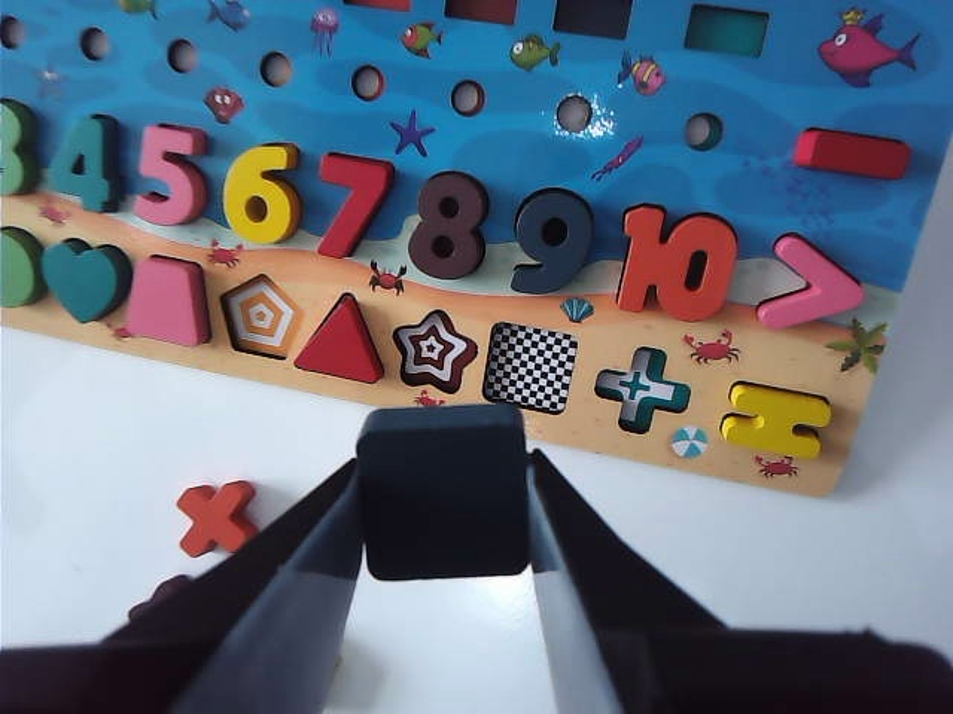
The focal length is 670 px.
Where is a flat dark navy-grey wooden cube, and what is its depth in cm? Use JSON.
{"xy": [444, 491], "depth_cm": 11.2}
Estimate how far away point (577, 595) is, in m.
0.07
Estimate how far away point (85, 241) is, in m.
0.29
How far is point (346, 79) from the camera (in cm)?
25.0
